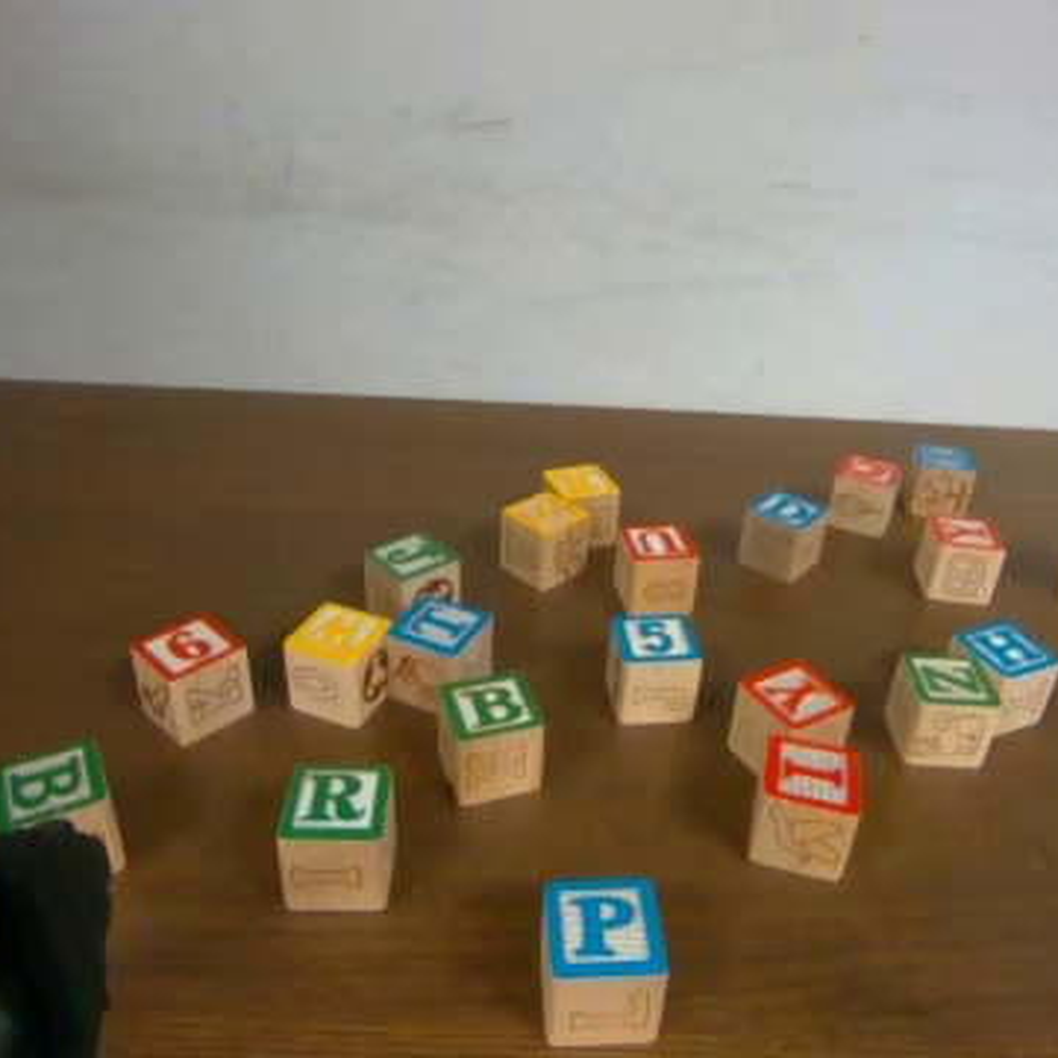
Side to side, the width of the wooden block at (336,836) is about 3.2 cm.
